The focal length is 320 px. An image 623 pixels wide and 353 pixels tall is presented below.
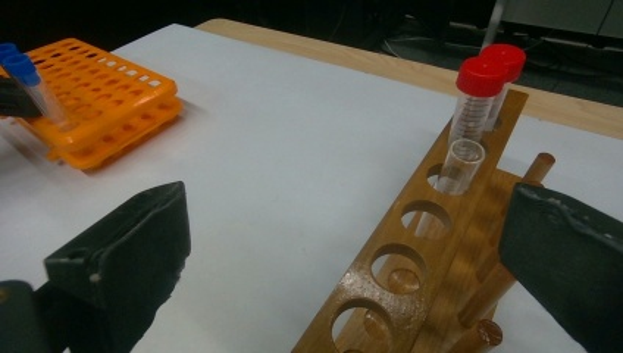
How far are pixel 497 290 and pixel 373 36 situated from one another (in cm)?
179.5

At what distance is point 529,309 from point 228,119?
31.8cm

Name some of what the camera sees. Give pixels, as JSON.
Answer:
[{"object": "clear uncapped tube", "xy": [463, 165]}, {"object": "wooden rack", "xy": [412, 272]}]

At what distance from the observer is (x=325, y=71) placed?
1.385 feet

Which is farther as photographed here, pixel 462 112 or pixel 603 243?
pixel 462 112

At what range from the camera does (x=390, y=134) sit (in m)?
0.324

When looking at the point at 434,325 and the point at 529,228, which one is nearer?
the point at 529,228

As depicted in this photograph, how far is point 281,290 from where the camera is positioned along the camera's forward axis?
0.712ft

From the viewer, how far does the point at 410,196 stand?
15.7cm

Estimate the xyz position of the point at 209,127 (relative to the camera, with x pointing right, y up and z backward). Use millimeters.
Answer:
(-112, 54, -354)

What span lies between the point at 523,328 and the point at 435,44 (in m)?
1.899

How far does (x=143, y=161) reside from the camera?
321mm

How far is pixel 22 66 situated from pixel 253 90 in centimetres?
22.0

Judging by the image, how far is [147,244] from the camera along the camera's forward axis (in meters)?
0.066

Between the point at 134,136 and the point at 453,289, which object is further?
the point at 134,136

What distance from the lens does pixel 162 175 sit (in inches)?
11.99

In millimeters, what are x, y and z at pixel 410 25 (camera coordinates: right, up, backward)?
(619, 933, -1972)

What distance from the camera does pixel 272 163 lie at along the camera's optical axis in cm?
30.5
